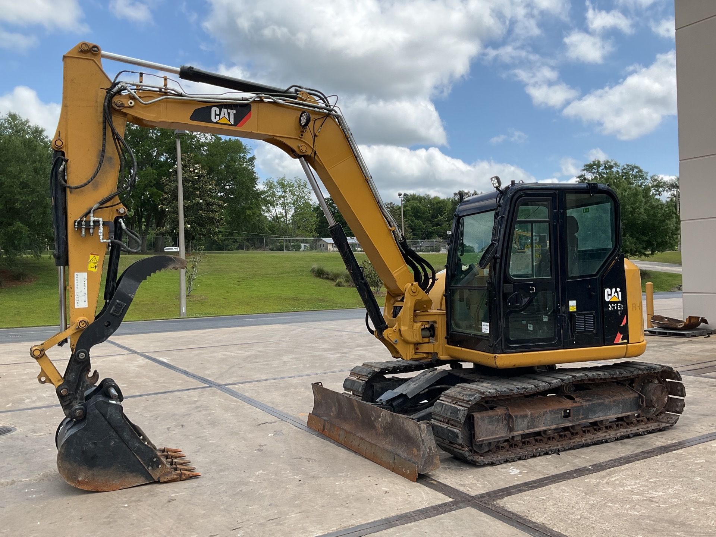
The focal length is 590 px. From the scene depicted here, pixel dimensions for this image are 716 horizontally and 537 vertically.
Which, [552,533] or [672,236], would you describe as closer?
[552,533]

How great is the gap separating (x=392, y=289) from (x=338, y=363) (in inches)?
225

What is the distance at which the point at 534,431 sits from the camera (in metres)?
6.25

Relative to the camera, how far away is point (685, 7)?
16.2 meters

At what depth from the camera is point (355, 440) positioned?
6461 millimetres

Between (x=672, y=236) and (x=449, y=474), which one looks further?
(x=672, y=236)

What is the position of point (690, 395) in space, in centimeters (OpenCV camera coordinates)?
(497, 191, 885)

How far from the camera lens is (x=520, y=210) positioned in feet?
21.0

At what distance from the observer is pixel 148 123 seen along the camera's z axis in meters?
5.92

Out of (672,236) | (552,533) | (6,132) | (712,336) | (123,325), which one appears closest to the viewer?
(552,533)

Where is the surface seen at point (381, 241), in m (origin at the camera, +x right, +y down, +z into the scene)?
(0.28, -0.32, 6.99)

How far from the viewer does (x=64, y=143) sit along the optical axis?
18.1 feet

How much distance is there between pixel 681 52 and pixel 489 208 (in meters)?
13.3

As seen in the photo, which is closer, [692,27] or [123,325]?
[692,27]

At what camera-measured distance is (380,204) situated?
23.0 ft

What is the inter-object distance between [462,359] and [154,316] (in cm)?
2334

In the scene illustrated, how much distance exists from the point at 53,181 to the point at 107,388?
78.8 inches

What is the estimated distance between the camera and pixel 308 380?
10.7 metres

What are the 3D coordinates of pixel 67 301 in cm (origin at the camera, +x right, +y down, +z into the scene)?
(-297, 34, 604)

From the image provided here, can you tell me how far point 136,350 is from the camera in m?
14.9

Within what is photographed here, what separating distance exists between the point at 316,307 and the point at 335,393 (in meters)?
24.8

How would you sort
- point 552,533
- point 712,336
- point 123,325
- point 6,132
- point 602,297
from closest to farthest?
point 552,533, point 602,297, point 712,336, point 123,325, point 6,132

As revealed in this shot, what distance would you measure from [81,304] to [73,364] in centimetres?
54
